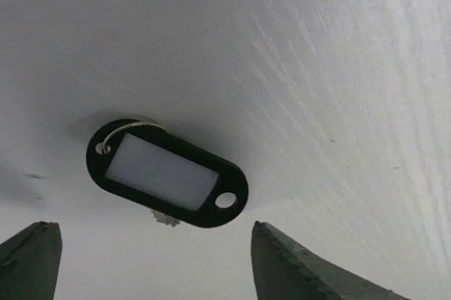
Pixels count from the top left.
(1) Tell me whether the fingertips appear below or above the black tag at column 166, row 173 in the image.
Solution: Below
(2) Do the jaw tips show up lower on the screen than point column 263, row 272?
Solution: No
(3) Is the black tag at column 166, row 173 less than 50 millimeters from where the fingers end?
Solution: Yes
